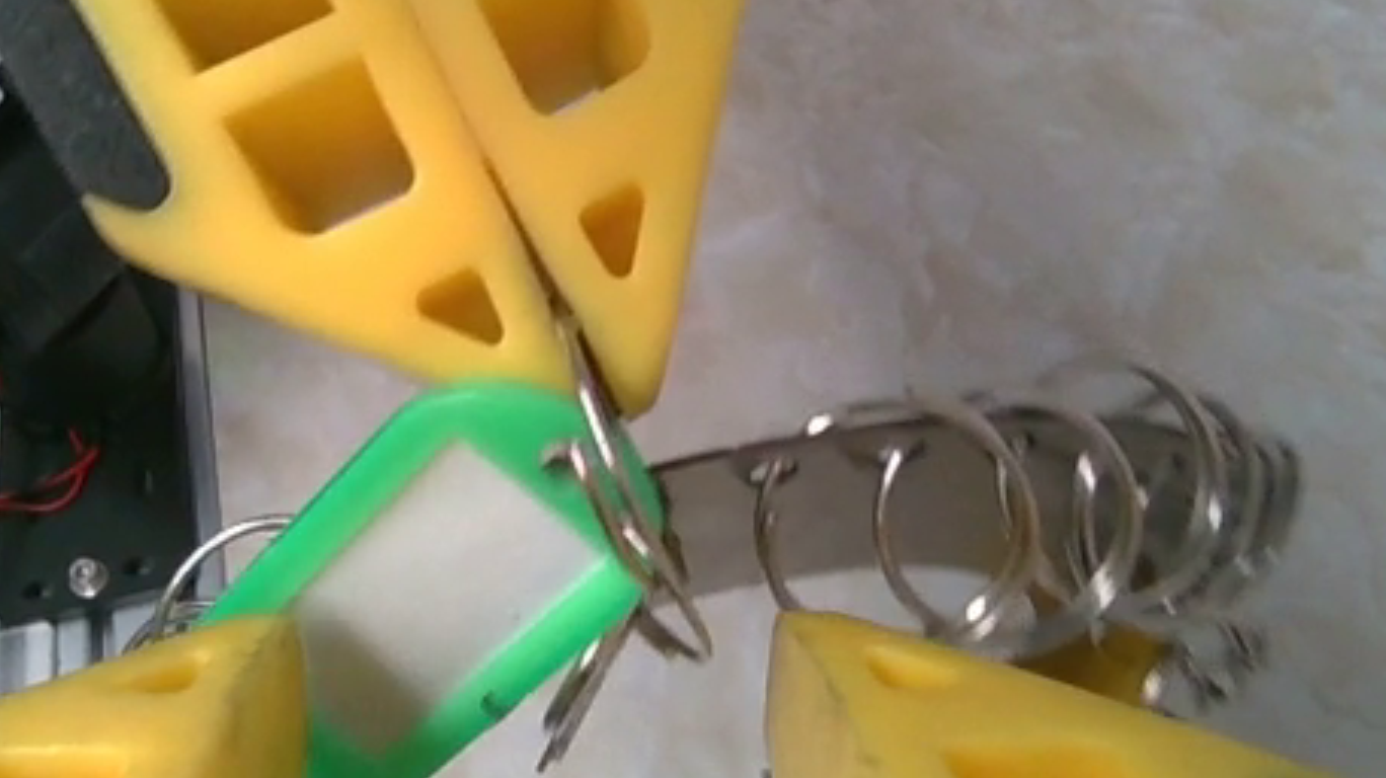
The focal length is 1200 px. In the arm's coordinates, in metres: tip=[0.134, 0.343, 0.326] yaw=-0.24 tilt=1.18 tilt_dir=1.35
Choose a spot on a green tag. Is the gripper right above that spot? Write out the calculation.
Green tag: at (448, 572)
Spot straight below the gripper: (540, 671)
Gap right in the picture ≈ -0.007 m
Gap up in the picture ≈ 0.006 m
Picture right, in the arm's axes = (cos(yaw), sin(yaw)) = (cos(-0.24), sin(-0.24)) = (0.971, -0.238)
Picture up, in the arm's axes = (-sin(yaw), cos(yaw)) = (0.238, 0.971)
Move = gap right × picture right + gap up × picture up = -0.007 × (0.971, -0.238) + 0.006 × (0.238, 0.971) = (-0.005, 0.007) m
New position = tip + move = (0.134, 0.343) + (-0.005, 0.007) = (0.129, 0.350) m
Length of the move = √((-0.005)² + 0.007²) = 0.009 m
Lined up (within 0.02 m)? 0.009 < 0.02, so yes
